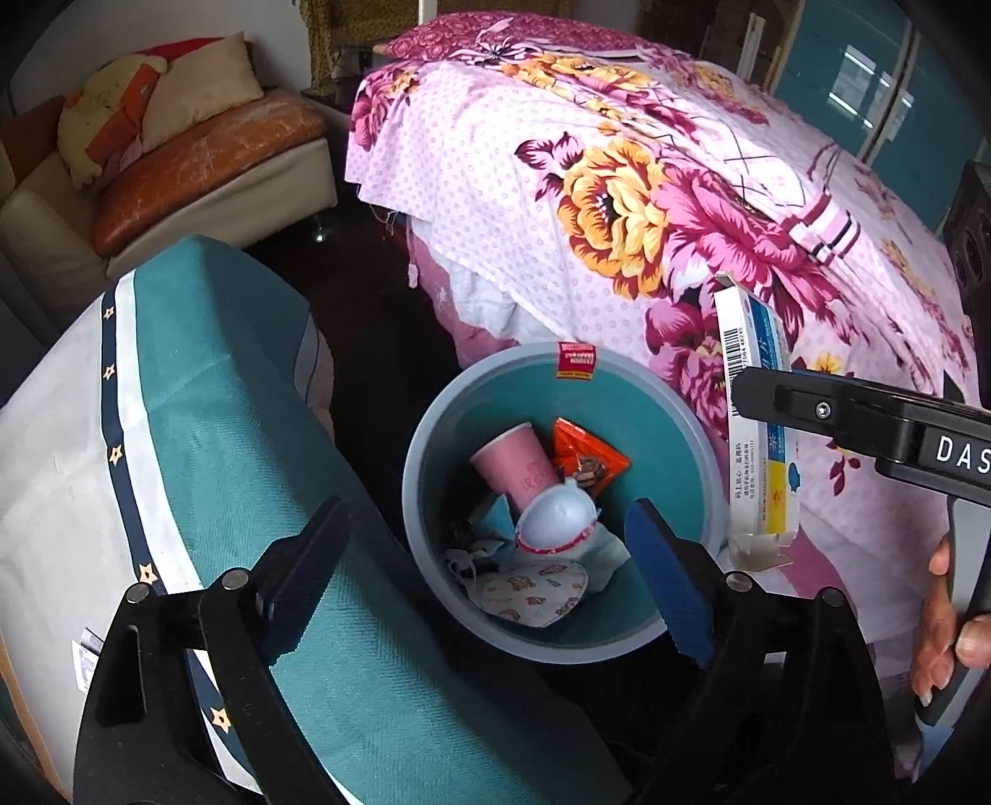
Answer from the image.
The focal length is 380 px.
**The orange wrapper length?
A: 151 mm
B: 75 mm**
B

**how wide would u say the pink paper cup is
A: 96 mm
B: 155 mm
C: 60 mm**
C

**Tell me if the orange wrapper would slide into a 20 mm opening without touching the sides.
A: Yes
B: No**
B

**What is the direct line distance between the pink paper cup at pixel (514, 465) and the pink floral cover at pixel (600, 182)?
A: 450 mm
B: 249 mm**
B

